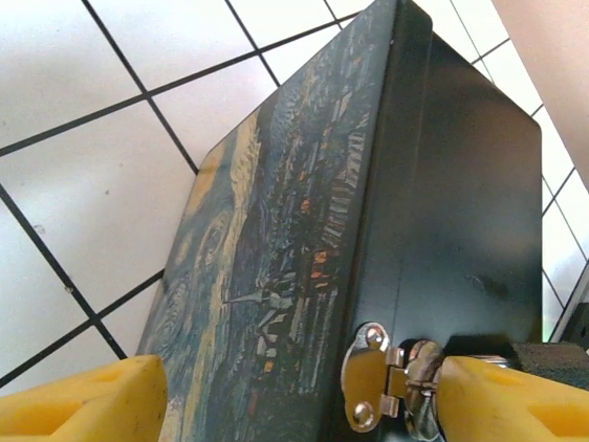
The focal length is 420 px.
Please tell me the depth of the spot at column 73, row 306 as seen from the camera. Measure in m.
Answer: roughly 0.220 m
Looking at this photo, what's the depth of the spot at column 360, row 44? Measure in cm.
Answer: roughly 13.5 cm
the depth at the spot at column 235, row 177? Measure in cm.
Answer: roughly 19.5 cm
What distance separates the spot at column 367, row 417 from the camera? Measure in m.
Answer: roughly 0.088 m
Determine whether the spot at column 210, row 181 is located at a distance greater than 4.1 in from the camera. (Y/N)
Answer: Y
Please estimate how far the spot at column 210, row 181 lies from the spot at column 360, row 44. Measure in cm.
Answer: roughly 12.5 cm
